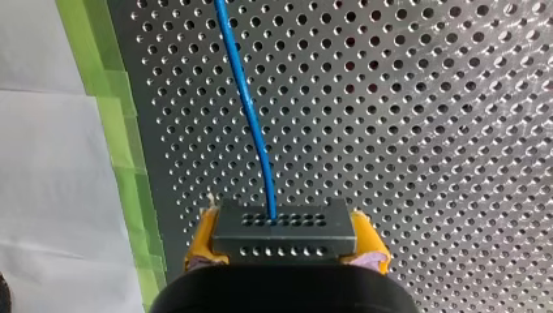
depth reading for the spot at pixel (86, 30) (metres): 0.368
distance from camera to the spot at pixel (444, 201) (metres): 0.393
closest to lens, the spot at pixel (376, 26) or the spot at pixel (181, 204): spot at pixel (376, 26)
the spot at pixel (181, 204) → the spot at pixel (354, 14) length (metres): 0.273
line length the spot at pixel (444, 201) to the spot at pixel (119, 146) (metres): 0.344
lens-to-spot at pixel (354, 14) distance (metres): 0.326
